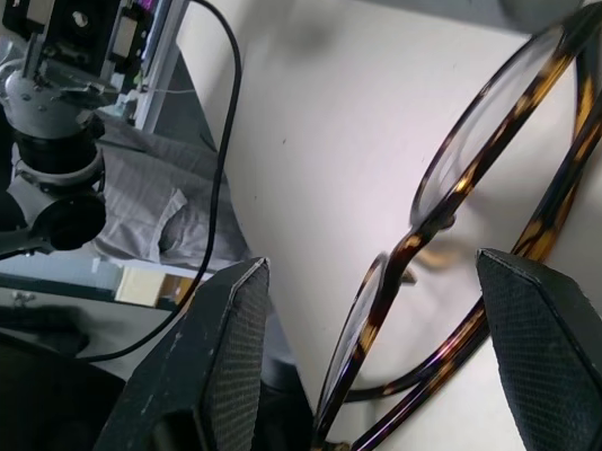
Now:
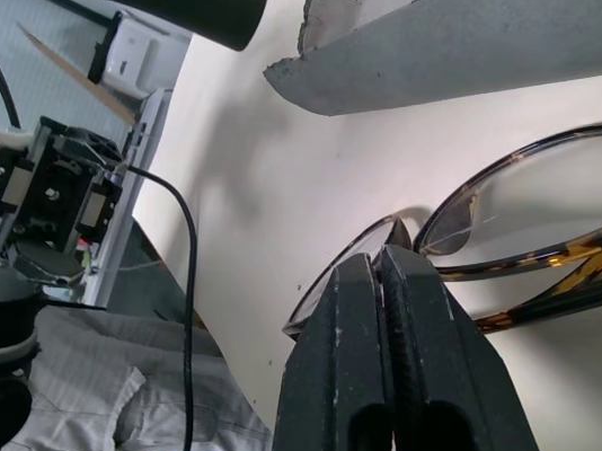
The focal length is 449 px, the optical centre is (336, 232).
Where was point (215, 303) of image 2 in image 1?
[227, 144]
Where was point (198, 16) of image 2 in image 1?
out of view
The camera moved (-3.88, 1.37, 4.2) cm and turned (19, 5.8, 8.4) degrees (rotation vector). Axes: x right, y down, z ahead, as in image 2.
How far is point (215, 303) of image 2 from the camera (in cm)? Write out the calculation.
Same point in image 1: (227, 144)
Lens distortion: small
With the camera's turn undone = (227, 144) rotated by (-19, -5.8, -8.4) degrees = (177, 314)
Disparity in x = 177 - 215 = -38 px
Pixels from centre = 177 - 336 = -159 px
Depth = (focal length × move right - pixels from centre × move ahead) / disparity = (449 × (-3.88) - (-159) × 4.2) / (-38) = (-1742.12 - (-667.8)) / (-38) = -1074.32 / (-38) = 28.3 cm
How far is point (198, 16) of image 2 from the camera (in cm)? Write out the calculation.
Same point in image 1: out of view, so can't triangulate
Depth ≈ 36.8 cm
